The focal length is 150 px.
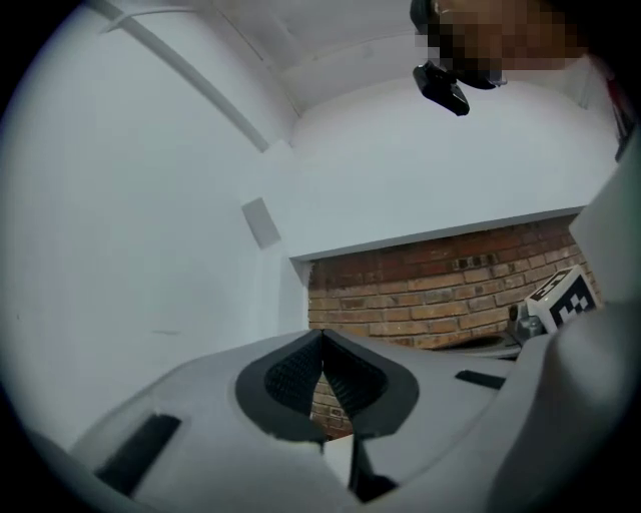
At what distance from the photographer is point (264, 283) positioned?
0.669 metres

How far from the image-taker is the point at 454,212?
0.436m

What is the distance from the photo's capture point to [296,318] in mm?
682

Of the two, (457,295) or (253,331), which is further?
(253,331)

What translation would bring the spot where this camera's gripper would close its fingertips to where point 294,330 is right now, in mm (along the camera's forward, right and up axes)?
(542, -123, -301)

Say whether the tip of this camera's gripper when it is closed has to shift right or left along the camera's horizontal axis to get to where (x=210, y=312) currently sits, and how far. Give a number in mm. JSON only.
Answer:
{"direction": "left", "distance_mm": 410}

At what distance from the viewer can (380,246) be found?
23.50 inches

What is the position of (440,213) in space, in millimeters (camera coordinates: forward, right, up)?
(461, 444, 148)

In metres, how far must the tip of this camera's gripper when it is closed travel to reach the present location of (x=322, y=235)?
0.575

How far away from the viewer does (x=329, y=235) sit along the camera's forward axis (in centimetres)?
65.2

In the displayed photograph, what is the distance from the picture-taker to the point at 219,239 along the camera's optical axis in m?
0.555

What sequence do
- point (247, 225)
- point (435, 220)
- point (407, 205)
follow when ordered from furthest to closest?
point (247, 225), point (407, 205), point (435, 220)

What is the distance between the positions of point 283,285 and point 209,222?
0.407 meters

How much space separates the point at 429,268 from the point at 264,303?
2.384 feet

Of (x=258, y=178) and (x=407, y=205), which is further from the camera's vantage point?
(x=258, y=178)

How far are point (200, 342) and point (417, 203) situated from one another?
94.5 centimetres

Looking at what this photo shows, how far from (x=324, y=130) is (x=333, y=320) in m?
1.297

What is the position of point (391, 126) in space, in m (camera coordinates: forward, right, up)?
(0.697, 0.428, 0.767)

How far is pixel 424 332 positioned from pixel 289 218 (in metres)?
0.815

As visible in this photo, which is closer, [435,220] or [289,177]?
[435,220]

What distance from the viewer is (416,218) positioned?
50.0 centimetres

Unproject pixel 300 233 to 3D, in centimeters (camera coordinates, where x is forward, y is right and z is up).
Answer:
(72.8, -9.2, 9.8)

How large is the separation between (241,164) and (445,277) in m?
1.113

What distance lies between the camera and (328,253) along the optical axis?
67.8 centimetres

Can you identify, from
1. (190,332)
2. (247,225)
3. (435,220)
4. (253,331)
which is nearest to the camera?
(190,332)

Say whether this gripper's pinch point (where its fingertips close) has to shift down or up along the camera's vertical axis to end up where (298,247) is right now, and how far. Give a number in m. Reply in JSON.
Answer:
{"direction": "up", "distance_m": 0.082}

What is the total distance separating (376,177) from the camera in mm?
632
